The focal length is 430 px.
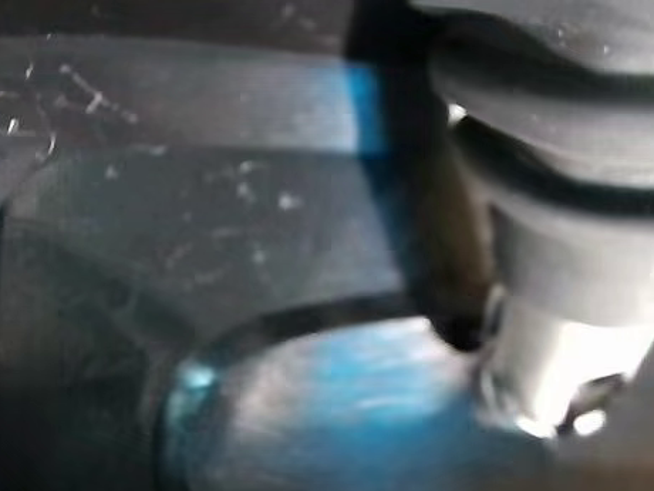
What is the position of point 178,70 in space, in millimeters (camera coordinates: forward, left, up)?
(99, 33, 40)

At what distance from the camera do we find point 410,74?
97 millimetres

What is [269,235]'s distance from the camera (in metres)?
0.12

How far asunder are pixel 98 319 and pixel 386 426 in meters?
0.11

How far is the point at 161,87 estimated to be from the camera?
3.95 inches

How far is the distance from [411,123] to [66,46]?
0.08 meters

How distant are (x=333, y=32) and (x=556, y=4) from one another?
42 millimetres

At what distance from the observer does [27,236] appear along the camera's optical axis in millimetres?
121

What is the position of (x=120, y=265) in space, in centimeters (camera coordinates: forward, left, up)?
(12.2, 5.7, -0.6)

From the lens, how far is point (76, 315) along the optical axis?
0.15m

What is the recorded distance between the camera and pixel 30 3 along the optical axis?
89mm

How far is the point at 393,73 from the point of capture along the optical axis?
0.10 m

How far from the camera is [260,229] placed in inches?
4.80

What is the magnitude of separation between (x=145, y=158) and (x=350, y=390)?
9.2cm

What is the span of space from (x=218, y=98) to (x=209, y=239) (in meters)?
0.04

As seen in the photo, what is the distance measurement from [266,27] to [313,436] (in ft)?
0.39

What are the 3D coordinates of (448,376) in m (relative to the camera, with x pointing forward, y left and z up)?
(0.139, -0.040, -0.043)

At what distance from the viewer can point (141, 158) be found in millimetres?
113

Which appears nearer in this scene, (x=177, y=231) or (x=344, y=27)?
(x=344, y=27)

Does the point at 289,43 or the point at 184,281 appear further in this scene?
the point at 184,281
